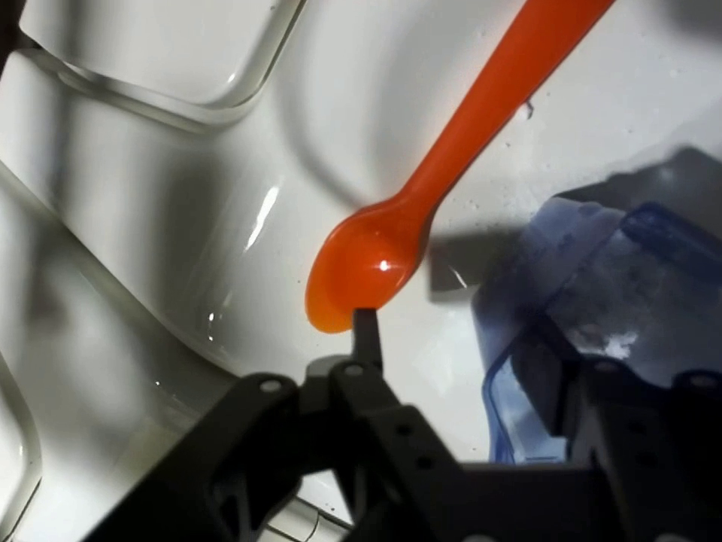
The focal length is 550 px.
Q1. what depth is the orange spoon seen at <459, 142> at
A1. The camera is 187 millimeters from the orange spoon seen at <459, 142>.

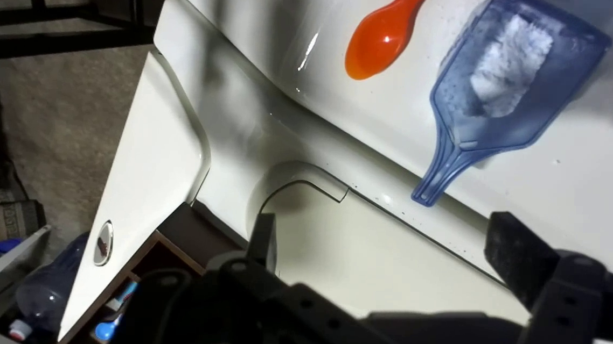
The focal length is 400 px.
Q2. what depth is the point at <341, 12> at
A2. The camera is 282 millimeters from the point at <341, 12>.

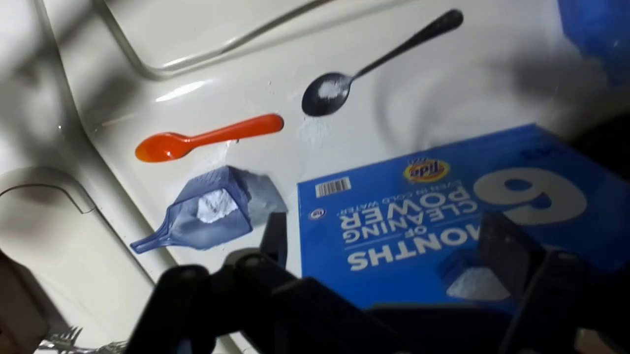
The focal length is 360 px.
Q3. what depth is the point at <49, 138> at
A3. The camera is 391 millimeters from the point at <49, 138>.

